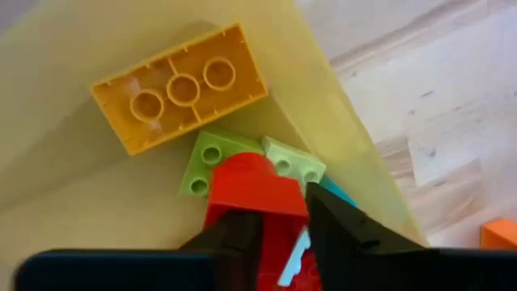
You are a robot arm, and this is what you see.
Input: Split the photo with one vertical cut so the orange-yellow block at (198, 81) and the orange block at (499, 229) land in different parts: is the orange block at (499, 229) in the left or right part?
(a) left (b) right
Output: (b) right
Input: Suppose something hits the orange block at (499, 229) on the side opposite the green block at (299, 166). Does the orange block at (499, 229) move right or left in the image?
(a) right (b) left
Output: (b) left
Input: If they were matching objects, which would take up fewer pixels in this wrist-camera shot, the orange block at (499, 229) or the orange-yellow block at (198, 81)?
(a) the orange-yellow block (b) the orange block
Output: (b) the orange block
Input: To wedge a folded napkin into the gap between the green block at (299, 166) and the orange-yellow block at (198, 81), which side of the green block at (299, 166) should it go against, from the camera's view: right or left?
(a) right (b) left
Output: (b) left
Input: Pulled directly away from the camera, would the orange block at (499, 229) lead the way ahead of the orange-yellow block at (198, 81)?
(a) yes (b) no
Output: (a) yes
